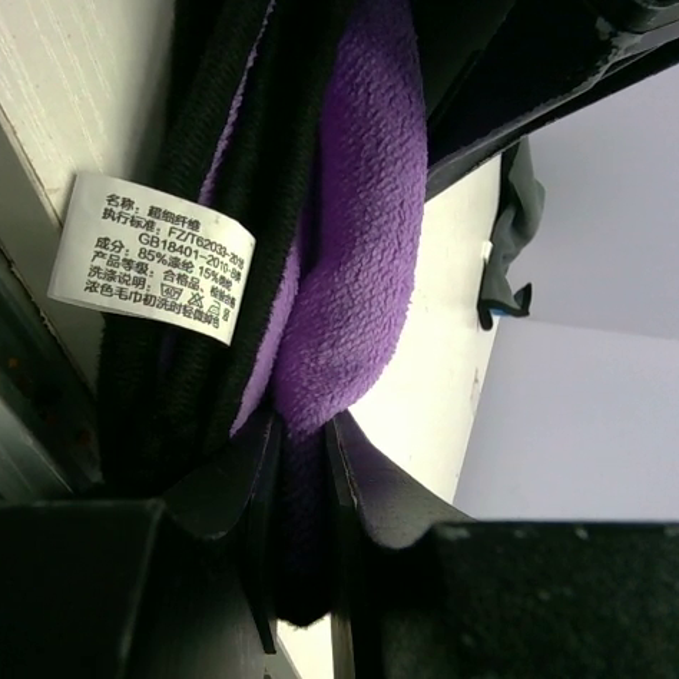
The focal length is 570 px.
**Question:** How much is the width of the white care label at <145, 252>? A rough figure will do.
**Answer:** About 2 cm.

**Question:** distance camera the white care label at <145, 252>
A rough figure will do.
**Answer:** About 9 cm.

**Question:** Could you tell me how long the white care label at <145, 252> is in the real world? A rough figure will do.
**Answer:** About 3 cm.

